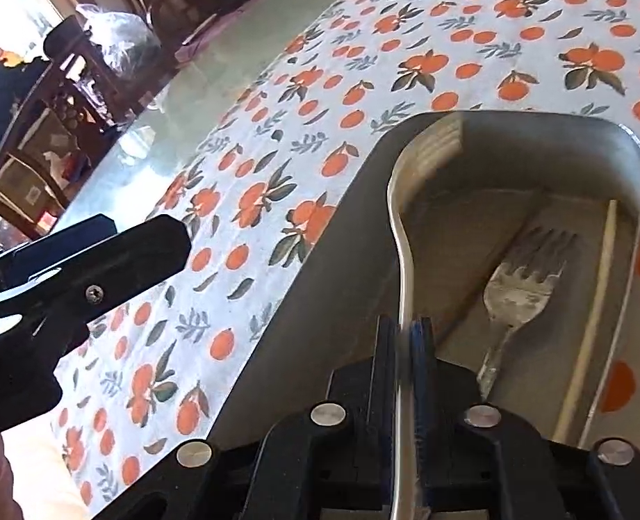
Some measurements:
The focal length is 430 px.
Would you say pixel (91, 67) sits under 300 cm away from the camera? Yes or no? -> Yes
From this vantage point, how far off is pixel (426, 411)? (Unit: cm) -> 8.2 cm, roughly.
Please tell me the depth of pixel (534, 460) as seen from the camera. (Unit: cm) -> 6.3 cm, roughly.
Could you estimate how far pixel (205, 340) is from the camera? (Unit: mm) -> It's 270 mm away.
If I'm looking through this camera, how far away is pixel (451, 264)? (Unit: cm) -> Its depth is about 20.0 cm.
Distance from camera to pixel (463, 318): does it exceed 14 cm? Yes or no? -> Yes
